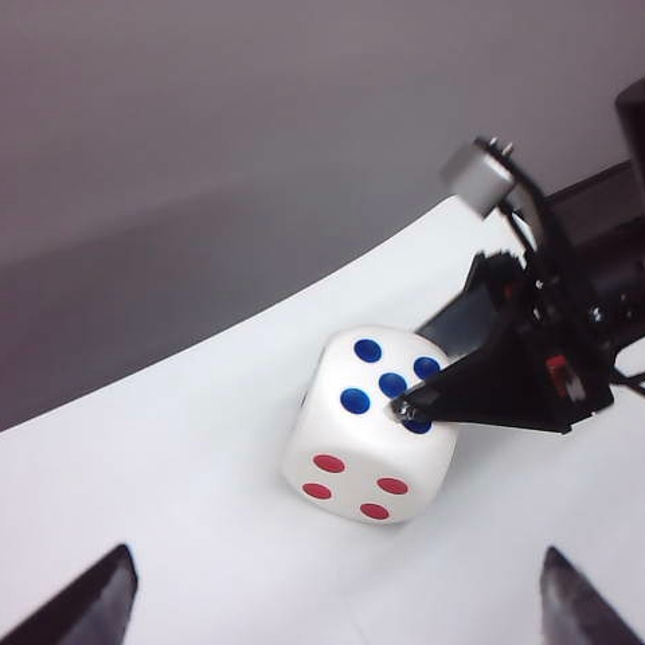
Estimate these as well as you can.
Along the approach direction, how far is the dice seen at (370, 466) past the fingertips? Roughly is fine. 6 inches.
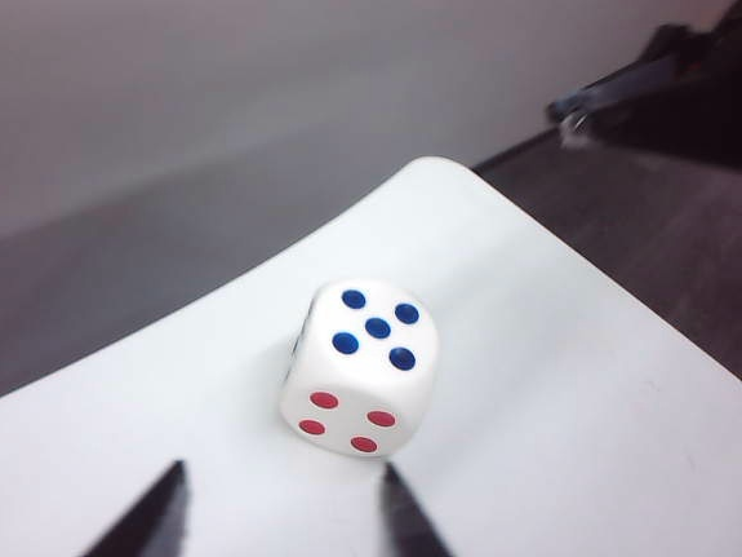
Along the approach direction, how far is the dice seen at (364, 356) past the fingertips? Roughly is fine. 7 inches.
